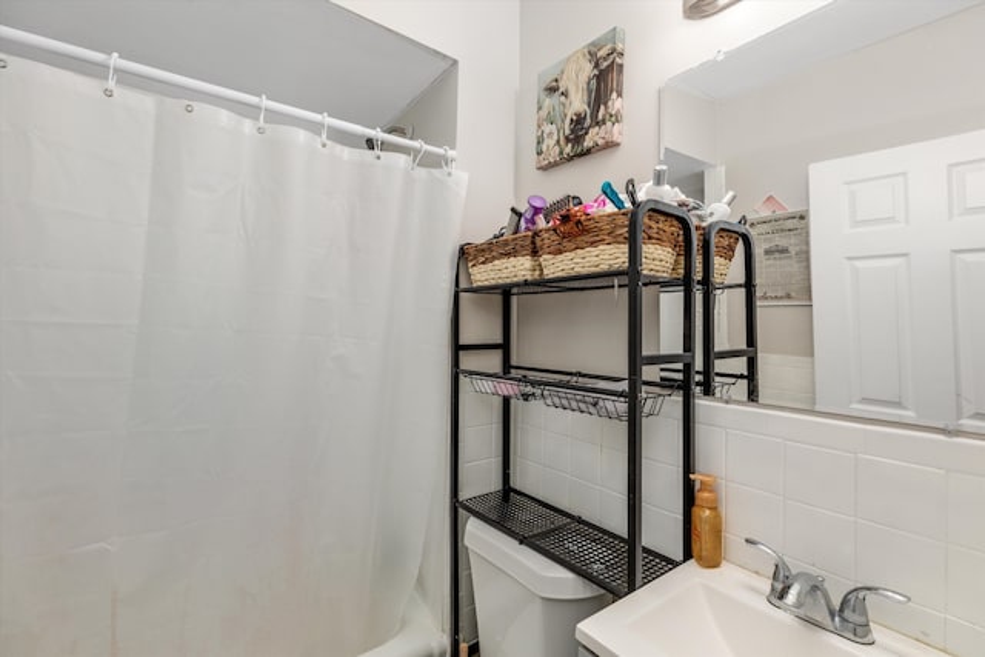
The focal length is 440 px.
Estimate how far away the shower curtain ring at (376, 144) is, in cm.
120.8
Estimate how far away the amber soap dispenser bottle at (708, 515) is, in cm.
93.3
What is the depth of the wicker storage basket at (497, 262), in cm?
118.7
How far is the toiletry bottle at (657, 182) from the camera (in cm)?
94.0
